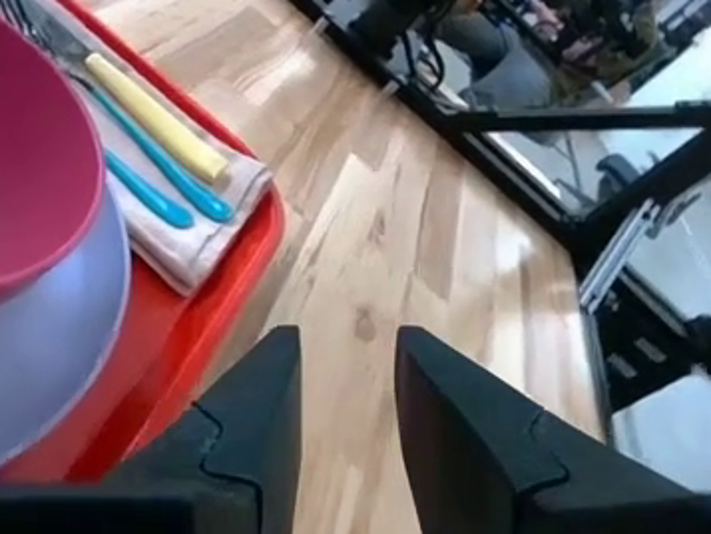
Input: which is nearer, the point at (255, 32) or the point at (502, 491)
Output: The point at (502, 491)
Input: What's the z-distance of the point at (351, 186) from the camera?
Output: About 557 mm
Input: How far back from the lens is the point at (469, 501)?
Output: About 75 mm
Input: quick check: the point at (365, 74) or the point at (439, 487) closer to cam?
Output: The point at (439, 487)
